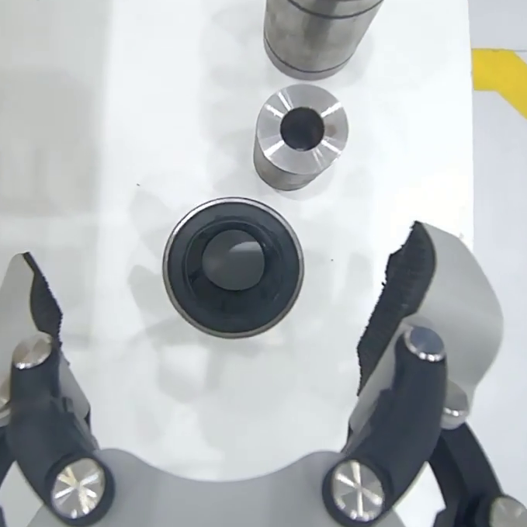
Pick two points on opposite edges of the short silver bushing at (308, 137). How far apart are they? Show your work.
True size: about 3.8 cm
Edge pixels: (255, 137), (347, 137)
Apparent size = 347 - 255 = 92 px
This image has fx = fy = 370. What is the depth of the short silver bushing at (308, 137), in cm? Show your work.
Distance = focal length * true size / apparent size = 370 * 3.8 / 92 = 15.3 cm
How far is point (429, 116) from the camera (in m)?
0.19
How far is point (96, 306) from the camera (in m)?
0.20
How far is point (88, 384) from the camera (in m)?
0.20
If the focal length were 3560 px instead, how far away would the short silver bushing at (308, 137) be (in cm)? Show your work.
Distance = focal length * true size / apparent size = 3560 * 3.8 / 92 = 147.0 cm
